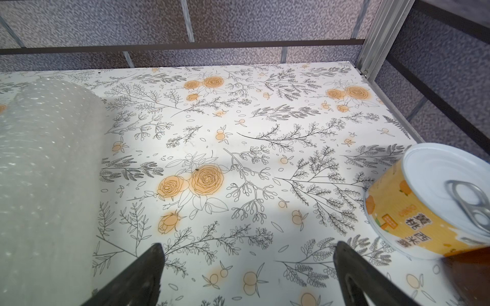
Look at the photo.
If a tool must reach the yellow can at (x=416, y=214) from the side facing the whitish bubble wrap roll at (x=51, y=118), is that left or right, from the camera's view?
left
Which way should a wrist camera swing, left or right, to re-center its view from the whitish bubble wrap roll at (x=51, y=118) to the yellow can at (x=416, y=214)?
right
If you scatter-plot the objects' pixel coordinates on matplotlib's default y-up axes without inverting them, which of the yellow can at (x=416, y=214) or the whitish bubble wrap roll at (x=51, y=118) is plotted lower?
the whitish bubble wrap roll
